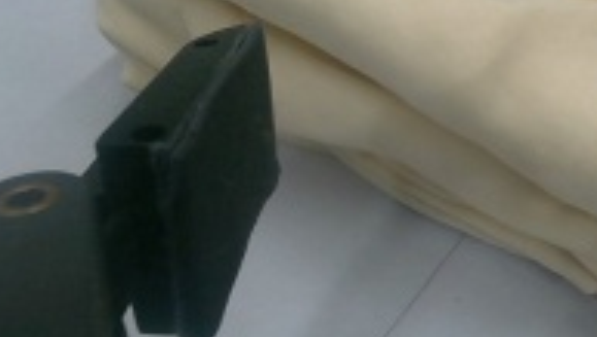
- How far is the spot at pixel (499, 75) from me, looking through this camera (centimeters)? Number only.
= 12.7
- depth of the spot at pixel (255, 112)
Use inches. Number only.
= 4.1
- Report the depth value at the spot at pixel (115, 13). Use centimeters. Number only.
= 17.5
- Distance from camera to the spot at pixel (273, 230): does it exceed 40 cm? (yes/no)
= No.
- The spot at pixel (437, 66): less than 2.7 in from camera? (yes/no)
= No.
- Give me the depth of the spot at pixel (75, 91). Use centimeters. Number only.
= 19.4
